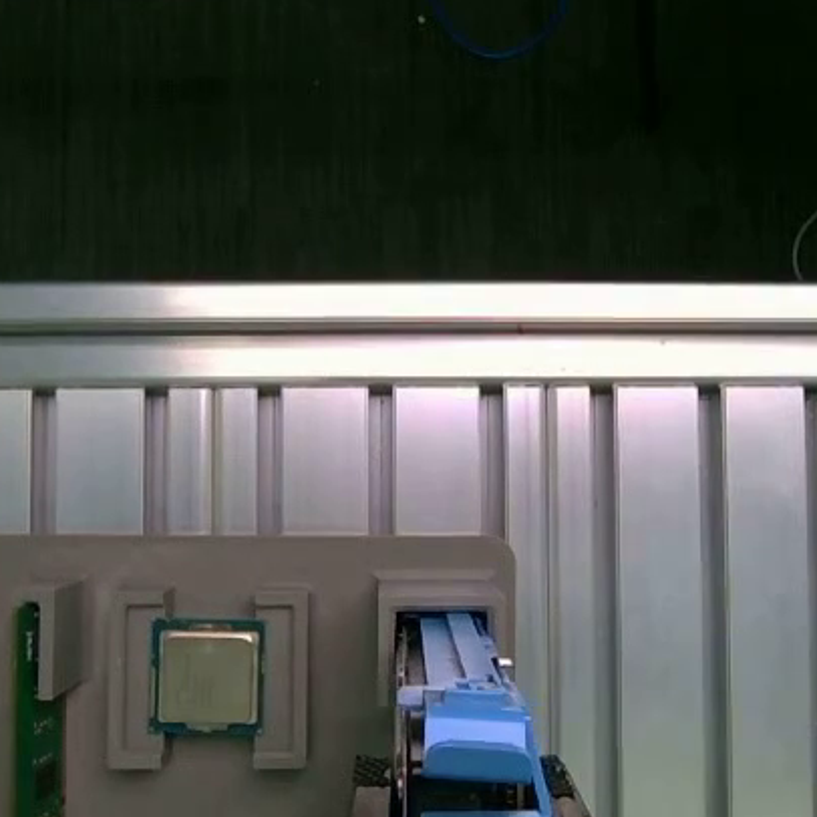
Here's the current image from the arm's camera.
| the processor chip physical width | 1.4 in. |
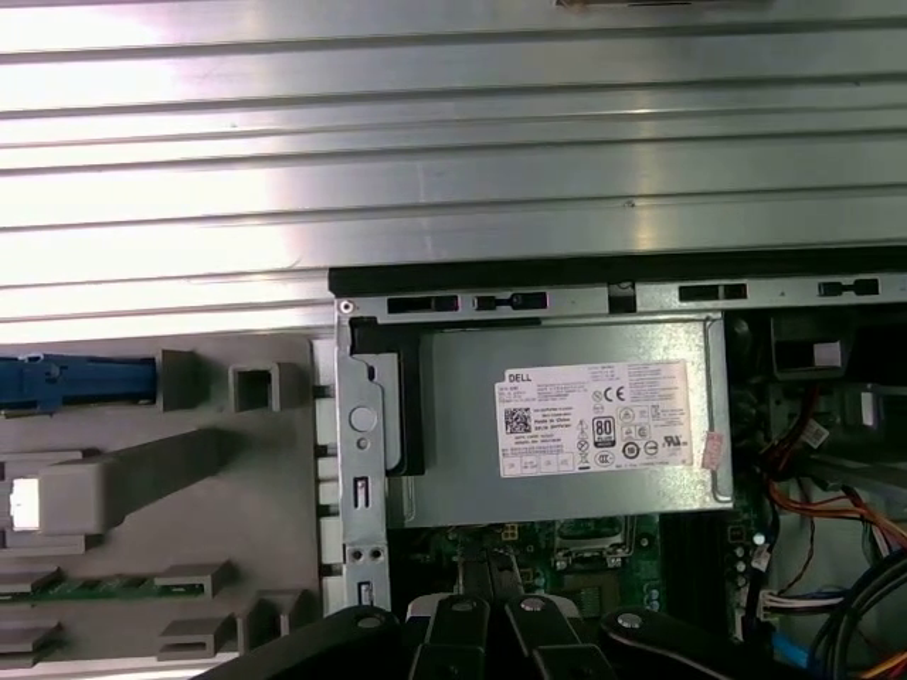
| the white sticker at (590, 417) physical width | 1.7 in. |
